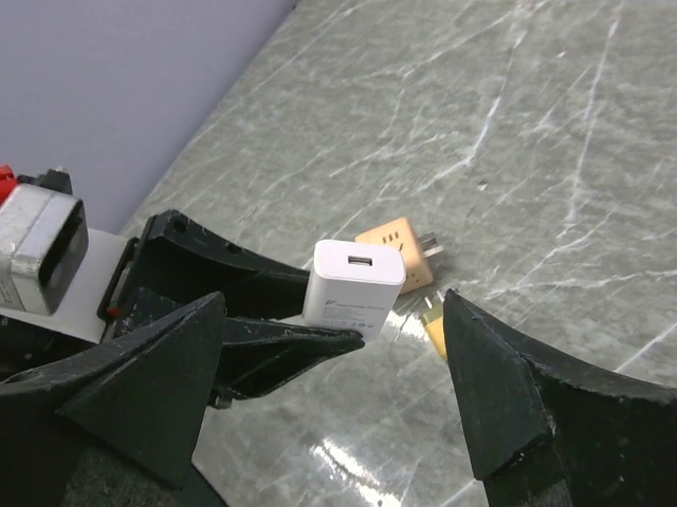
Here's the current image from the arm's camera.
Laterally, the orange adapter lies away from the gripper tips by 1.2 inches right.
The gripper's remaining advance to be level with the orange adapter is 2.2 inches.
